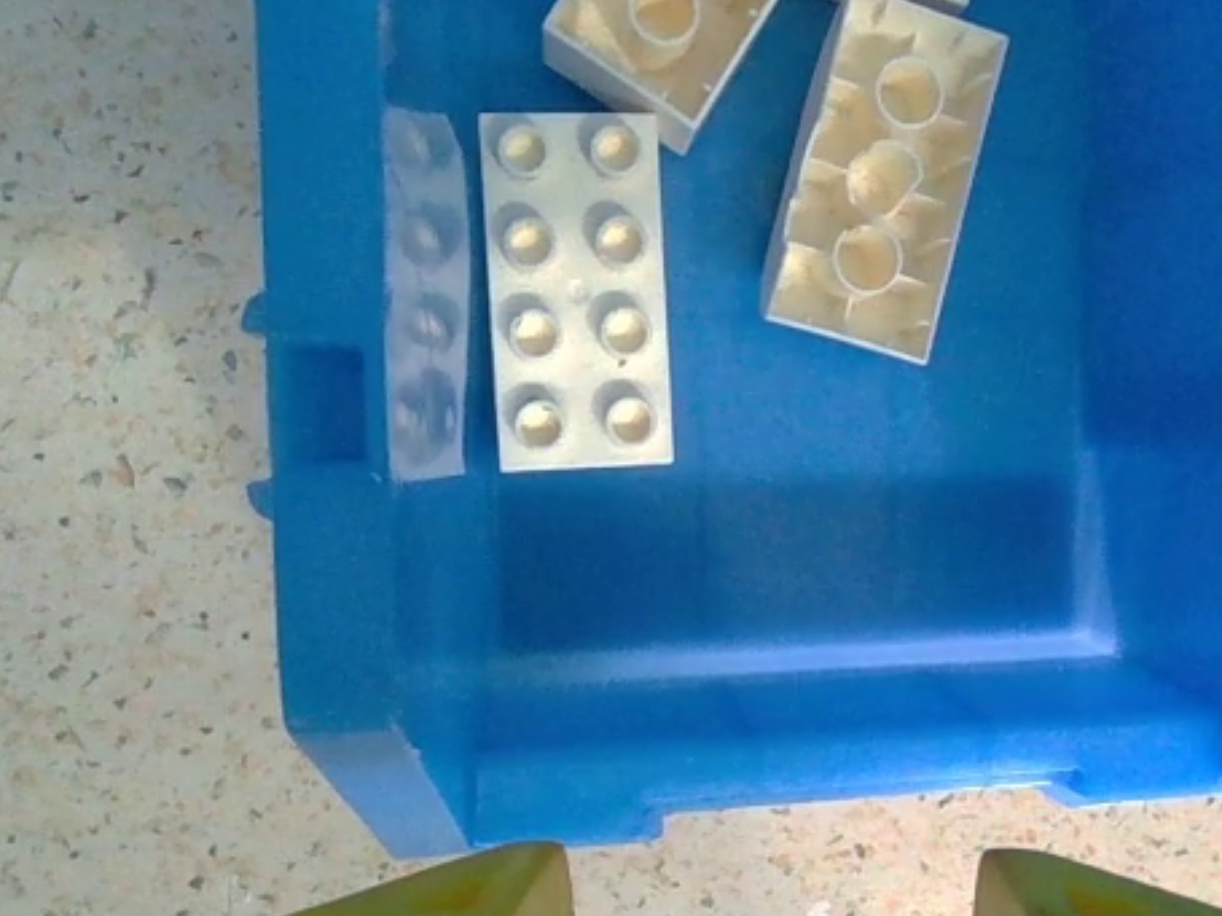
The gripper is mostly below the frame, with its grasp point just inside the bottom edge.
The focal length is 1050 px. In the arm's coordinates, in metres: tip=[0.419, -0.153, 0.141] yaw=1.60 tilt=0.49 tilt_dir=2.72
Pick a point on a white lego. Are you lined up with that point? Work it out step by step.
White lego: pixel (653, 25)
Where the gripper would land: (659, 700)
Gap right in the image ≈ 0.000 m
Gap up in the image ≈ 0.119 m
Image right, in the arm's axes = (cos(yaw), sin(yaw)) = (cos(1.60), sin(1.60)) = (-0.029, 1.000)
Image up, in the arm's axes = (-sin(yaw), cos(yaw)) = (-1.000, -0.029)
Move = gap right * image right + gap up * image up = 0.000 * (-0.029, 1.000) + 0.119 * (-1.000, -0.029) = (-0.119, -0.003) m
Target = tip + move = (0.419, -0.153) + (-0.119, -0.003) = (0.300, -0.156) m
Length of the move = sqrt((-0.119)^2 + (-0.003)^2) = 0.119 m
Lined up (within 0.02 m)? 0.119 >= 0.02, so no
